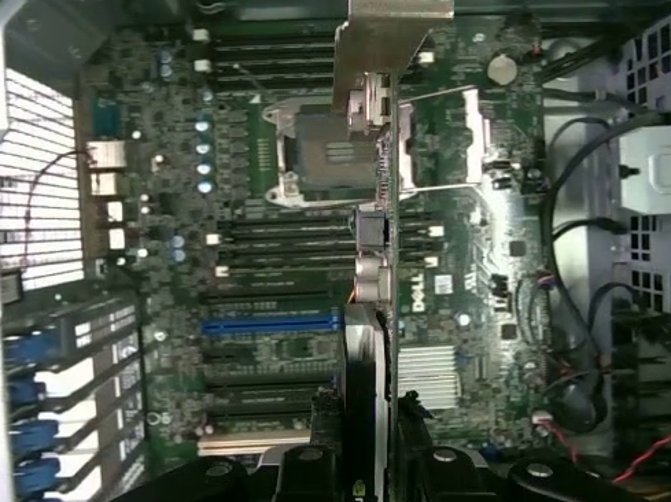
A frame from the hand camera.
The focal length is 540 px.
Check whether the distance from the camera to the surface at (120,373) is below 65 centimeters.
yes
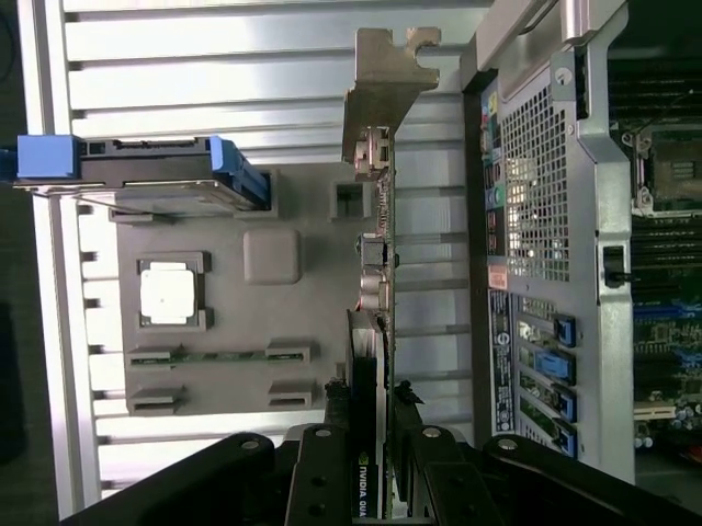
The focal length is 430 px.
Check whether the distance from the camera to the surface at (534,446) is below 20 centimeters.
yes
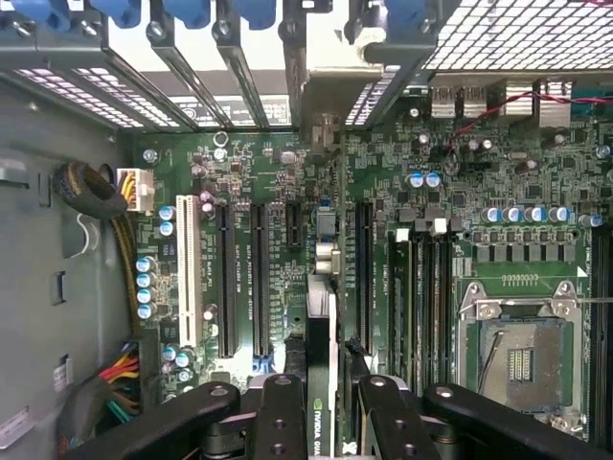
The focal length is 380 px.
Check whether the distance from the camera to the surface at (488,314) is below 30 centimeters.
yes
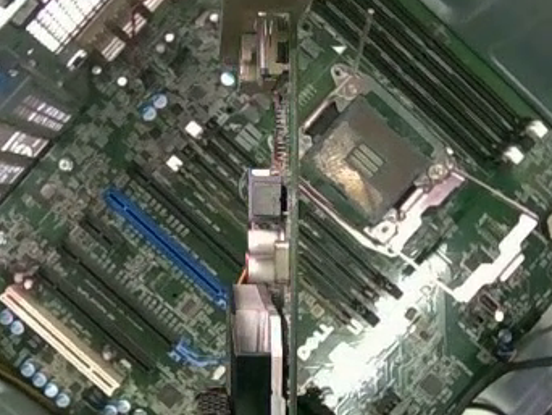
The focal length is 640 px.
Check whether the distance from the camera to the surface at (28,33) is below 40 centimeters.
yes
